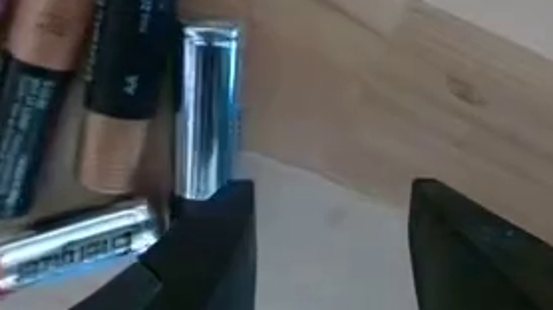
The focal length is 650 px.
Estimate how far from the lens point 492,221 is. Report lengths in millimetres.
~89 millimetres.

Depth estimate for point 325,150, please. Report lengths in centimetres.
~14.1 centimetres.

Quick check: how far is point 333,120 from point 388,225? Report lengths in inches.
~1.1 inches.

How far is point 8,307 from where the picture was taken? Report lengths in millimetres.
~149 millimetres.

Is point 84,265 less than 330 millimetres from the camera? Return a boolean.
True

